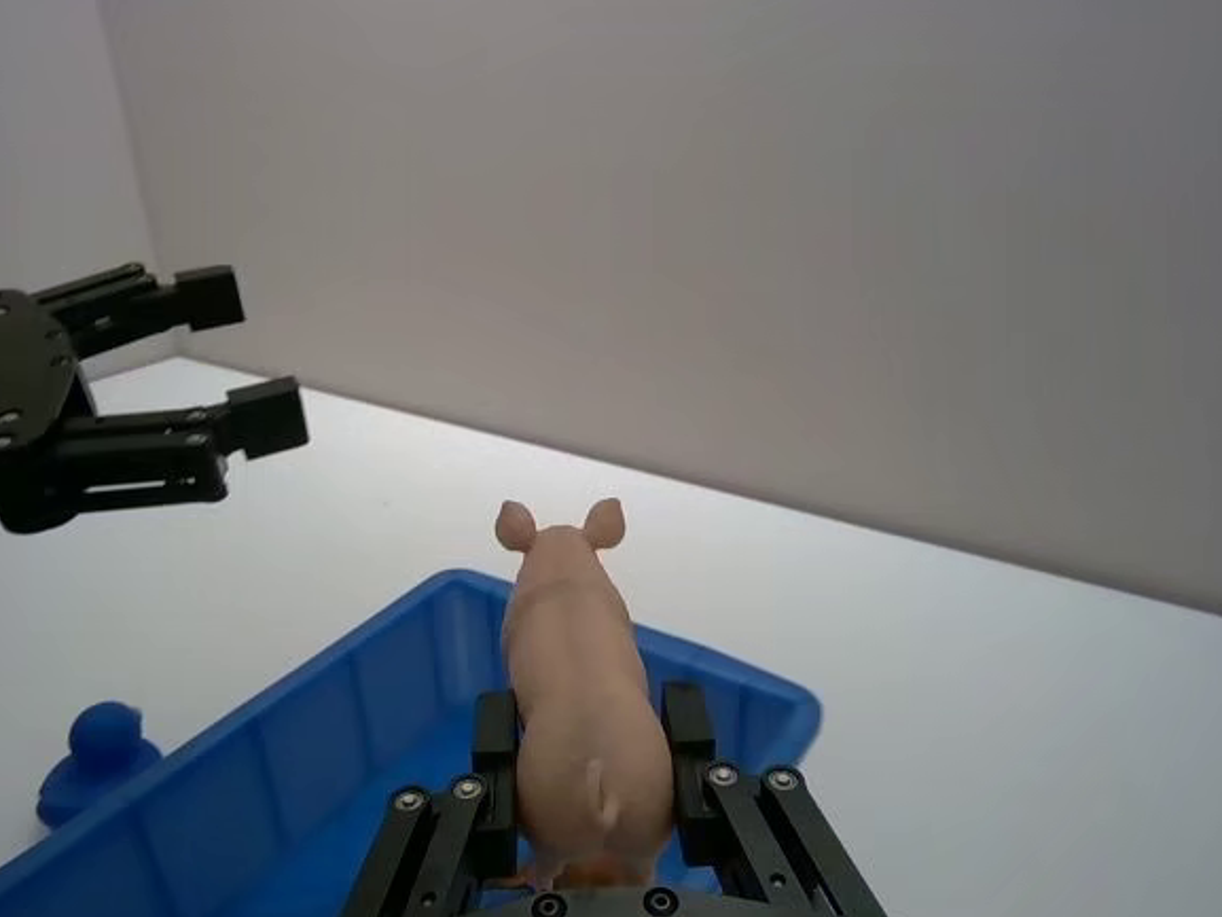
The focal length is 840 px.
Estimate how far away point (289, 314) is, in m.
0.800
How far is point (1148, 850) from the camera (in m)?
0.326
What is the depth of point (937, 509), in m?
0.532
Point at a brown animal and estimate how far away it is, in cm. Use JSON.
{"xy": [596, 767], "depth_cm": 14.2}
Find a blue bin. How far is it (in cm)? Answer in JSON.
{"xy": [181, 894], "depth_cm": 28.3}
